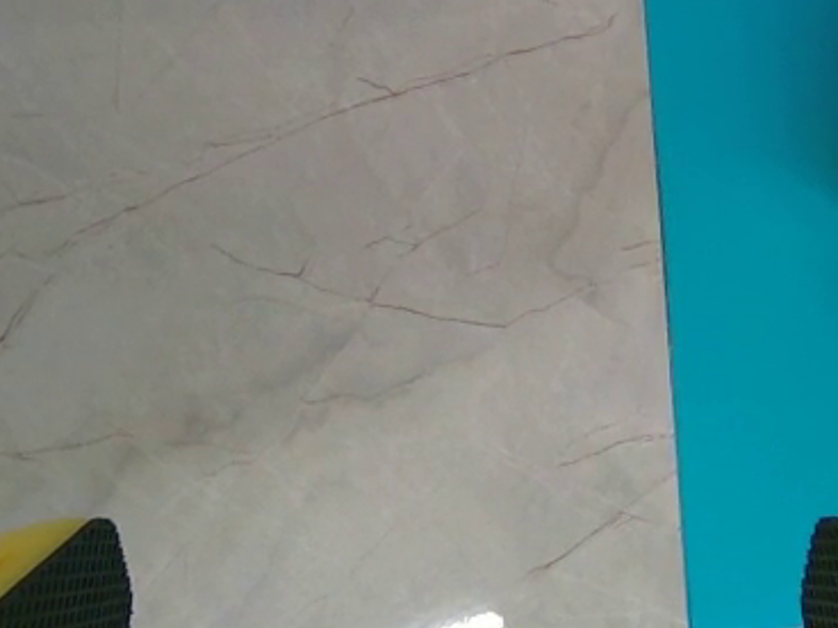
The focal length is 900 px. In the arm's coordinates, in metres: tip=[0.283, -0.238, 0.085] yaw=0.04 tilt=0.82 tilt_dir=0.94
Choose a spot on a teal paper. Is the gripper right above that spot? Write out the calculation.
Teal paper: pixel (800, 224)
Where the gripper would land: (236, 489)
Gap right in the picture ≈ 0.141 m
Gap up in the picture ≈ 0.054 m
Picture right, in the arm's axes = (cos(yaw), sin(yaw)) = (cos(0.04), sin(0.04)) = (0.999, 0.040)
Picture up, in the arm's axes = (-sin(yaw), cos(yaw)) = (-0.040, 0.999)
Move = gap right × picture right + gap up × picture up = 0.141 × (0.999, 0.040) + 0.054 × (-0.040, 0.999) = (0.139, 0.060) m
Goal = tip + move = (0.283, -0.238) + (0.139, 0.060) = (0.422, -0.178) m
Length of the move = √(0.139² + 0.060²) = 0.151 m
Lined up (within 0.02 m)? 0.151 ≥ 0.02, so no
